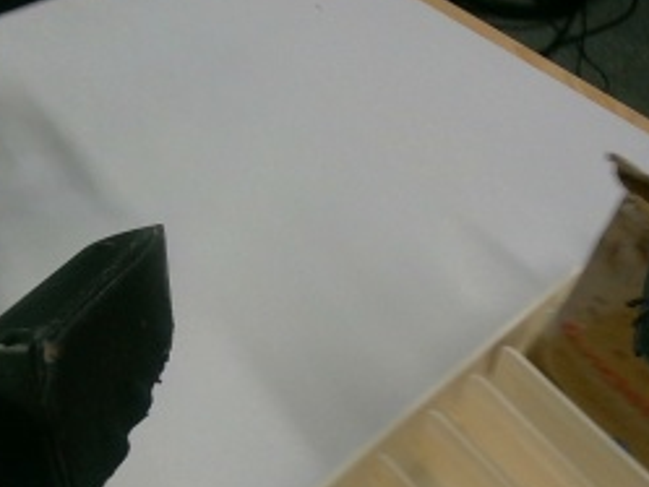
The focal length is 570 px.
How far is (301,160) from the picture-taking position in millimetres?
412

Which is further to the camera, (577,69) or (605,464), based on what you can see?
(577,69)

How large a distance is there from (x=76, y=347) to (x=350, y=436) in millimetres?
247

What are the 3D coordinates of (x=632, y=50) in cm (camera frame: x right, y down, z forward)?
(83.7, -52.6, 149.2)

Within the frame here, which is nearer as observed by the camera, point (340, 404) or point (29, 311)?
point (29, 311)

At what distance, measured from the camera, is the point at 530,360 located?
269 millimetres

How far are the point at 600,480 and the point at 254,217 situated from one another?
0.250m

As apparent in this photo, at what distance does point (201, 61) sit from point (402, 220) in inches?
9.40

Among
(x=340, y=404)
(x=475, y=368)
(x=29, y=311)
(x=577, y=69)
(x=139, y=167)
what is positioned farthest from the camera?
(x=577, y=69)

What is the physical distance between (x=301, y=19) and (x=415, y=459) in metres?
0.402

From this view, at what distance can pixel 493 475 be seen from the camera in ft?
0.880

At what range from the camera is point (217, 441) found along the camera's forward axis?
0.966 feet

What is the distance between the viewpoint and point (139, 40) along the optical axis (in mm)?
509

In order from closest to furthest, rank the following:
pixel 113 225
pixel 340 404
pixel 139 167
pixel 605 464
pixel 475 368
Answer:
pixel 605 464 → pixel 475 368 → pixel 340 404 → pixel 113 225 → pixel 139 167

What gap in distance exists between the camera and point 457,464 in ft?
0.894

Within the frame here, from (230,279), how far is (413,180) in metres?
0.144

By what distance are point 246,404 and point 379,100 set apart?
0.859ft

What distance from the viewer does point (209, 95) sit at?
1.509ft

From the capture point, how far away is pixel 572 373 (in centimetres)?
24.8

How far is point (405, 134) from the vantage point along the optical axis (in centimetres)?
42.4

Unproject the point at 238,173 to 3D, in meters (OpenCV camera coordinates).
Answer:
(-0.061, -0.051, 0.408)

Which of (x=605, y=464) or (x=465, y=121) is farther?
(x=465, y=121)

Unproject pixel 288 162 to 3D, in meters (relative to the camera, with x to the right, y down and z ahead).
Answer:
(-0.026, -0.059, 0.412)
